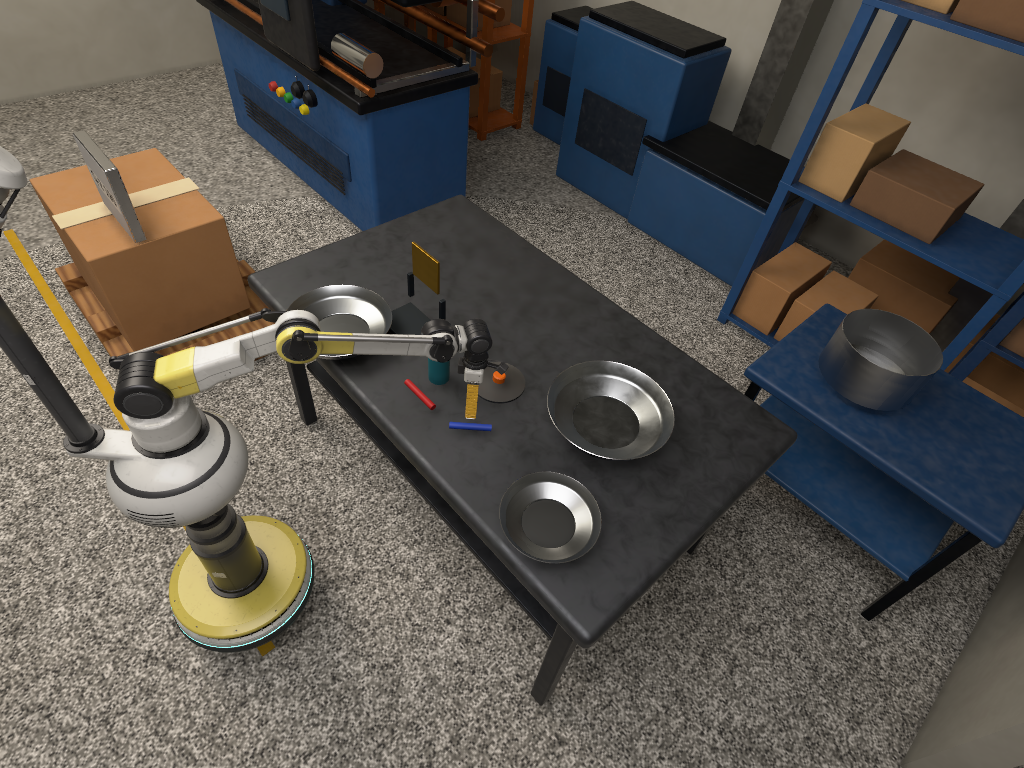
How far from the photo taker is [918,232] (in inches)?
106.81

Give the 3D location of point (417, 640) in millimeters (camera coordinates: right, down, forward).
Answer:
(-353, 958, 2252)

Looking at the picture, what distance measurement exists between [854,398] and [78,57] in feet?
19.457

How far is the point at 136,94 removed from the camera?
4.915m

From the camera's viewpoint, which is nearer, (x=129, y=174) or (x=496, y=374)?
(x=496, y=374)

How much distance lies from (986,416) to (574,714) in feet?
6.104

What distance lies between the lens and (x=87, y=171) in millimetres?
2916

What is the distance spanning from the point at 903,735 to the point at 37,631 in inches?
123.60

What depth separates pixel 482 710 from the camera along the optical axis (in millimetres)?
2114

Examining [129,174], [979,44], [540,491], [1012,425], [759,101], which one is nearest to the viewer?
[540,491]

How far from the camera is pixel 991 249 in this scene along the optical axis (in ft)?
8.954

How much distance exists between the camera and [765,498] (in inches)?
111.19

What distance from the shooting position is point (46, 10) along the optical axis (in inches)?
175.59

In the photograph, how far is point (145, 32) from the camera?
4949 millimetres

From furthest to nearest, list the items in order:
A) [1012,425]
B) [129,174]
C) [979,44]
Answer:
[979,44], [129,174], [1012,425]

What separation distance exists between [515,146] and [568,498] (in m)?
3.920

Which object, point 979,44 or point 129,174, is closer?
point 129,174

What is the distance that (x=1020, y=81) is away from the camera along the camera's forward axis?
10.217ft

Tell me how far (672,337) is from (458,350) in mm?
2241

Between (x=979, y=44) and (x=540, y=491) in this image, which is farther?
(x=979, y=44)

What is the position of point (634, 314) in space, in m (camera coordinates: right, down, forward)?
(0.738, -0.419, 3.632)

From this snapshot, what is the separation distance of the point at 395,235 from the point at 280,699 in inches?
70.40

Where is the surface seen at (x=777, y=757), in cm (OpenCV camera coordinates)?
(92.5, 130.2, 210.1)
